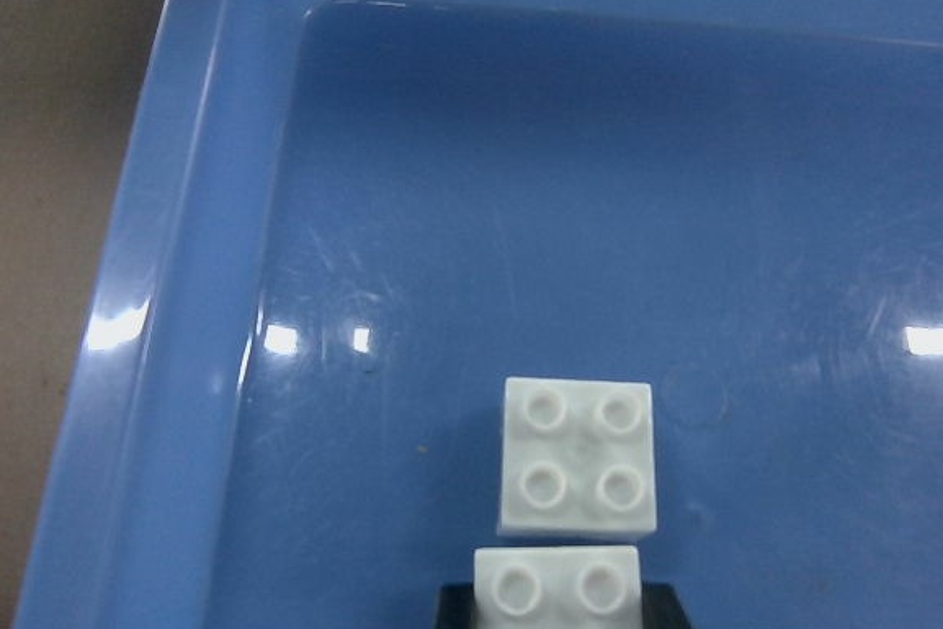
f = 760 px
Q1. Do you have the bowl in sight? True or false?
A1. false

